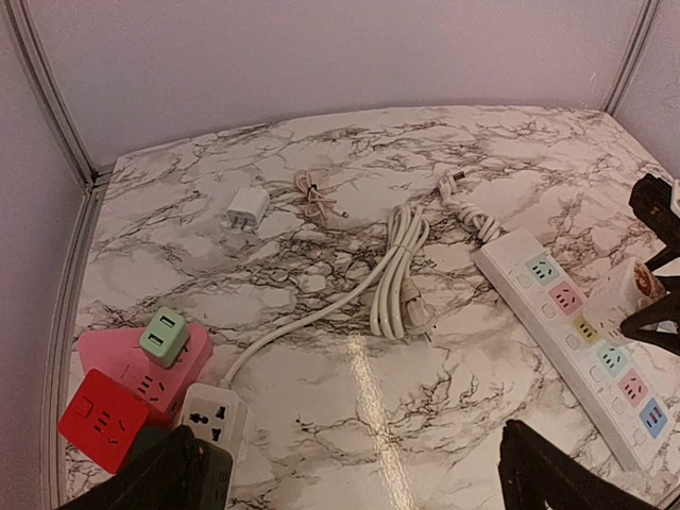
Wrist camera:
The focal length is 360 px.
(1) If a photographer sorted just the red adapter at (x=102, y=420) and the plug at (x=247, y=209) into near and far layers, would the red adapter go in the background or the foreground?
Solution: the foreground
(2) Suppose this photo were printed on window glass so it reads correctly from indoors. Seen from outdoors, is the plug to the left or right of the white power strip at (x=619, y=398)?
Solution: right
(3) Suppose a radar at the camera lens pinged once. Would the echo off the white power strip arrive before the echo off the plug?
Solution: yes
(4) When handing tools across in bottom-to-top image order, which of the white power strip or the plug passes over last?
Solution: the plug
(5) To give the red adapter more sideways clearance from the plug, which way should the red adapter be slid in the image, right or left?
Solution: left
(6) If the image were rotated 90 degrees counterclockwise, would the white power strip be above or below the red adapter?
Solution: above
